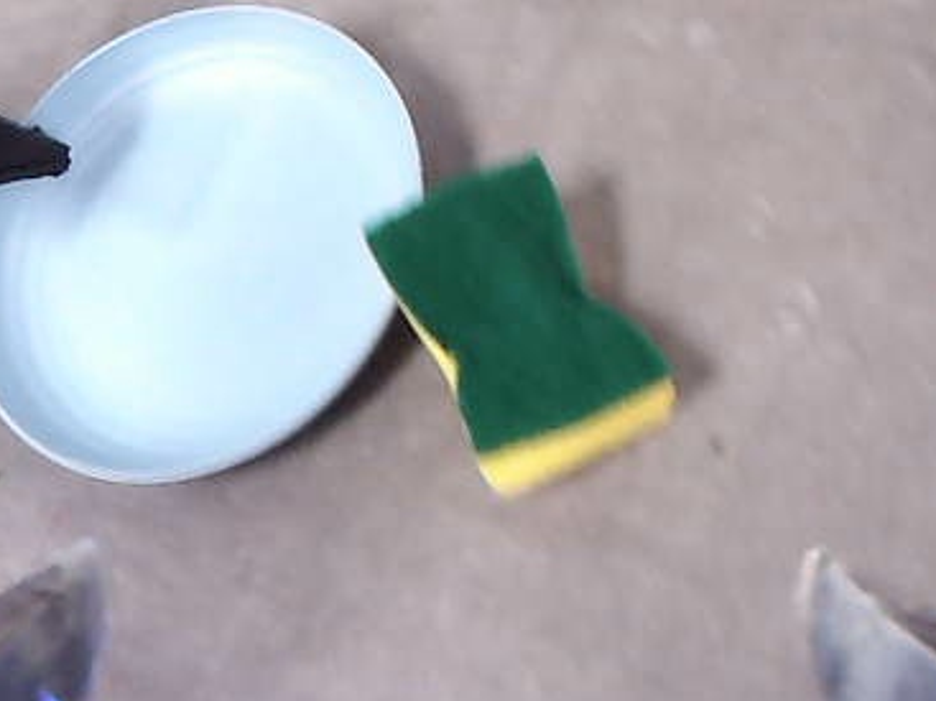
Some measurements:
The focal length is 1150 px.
(1) how far away is the sponge from the camera in this shot
Solution: 36.2 centimeters
(2) Suppose you drive the end effector forward by 73 centimeters. Would you still come up short of the plate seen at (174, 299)? Return a boolean.
Solution: false
(3) For alignment with the plate, would you move the gripper left or right?
Solution: left
